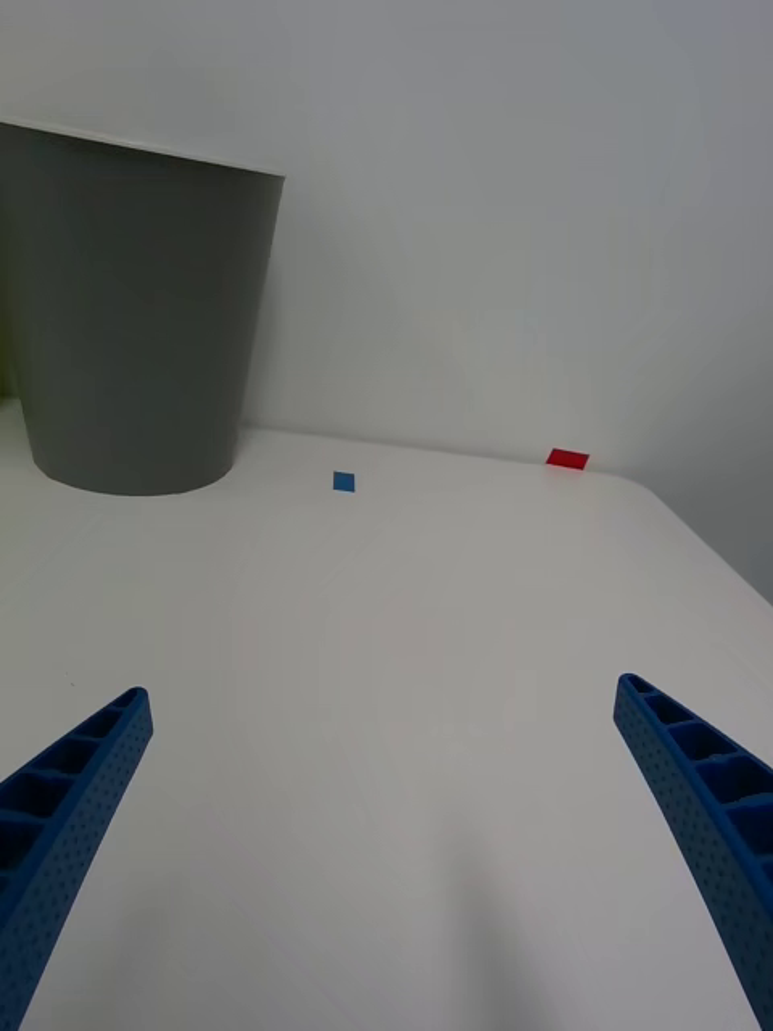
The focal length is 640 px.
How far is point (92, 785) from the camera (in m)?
0.12
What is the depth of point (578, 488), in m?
0.62
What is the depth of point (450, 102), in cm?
51.1
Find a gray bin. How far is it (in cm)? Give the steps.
Pixel: (137, 322)
Endpoints: (82, 488), (142, 150)
Span in the image = √((142 − 82)² + (488 − 150)²) = 343 px
Physical span ≈ 23.7 cm
Distance = focal length × physical span ÷ span in the image = 640 × 23.7 ÷ 343 = 44.2 cm
